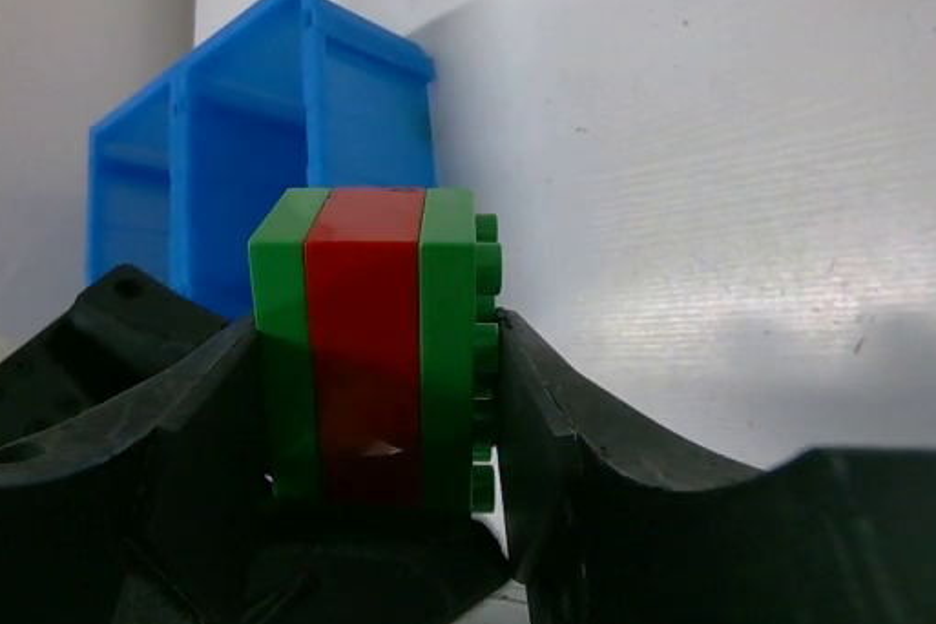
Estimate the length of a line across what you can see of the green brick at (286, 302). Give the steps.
True size: about 5.9 cm
Opposite edges: (280, 496), (290, 190)
Size in the image = sqrt((290 - 280)^2 + (496 - 190)^2) = 306 px
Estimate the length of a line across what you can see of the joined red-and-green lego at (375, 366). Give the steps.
True size: about 6.1 cm
Opposite edges: (375, 188), (375, 502)
Size in the image = 502 - 188 = 314 px
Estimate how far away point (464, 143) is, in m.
0.468
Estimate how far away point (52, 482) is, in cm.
6.0
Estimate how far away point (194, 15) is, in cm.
74.6
